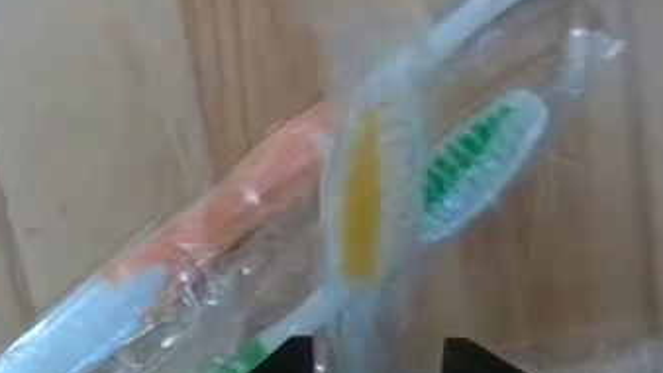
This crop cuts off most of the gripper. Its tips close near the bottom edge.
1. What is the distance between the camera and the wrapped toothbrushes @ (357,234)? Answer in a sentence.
The depth of the wrapped toothbrushes @ (357,234) is 11.6 centimeters.
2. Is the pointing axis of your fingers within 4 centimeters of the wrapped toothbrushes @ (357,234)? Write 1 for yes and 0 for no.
1
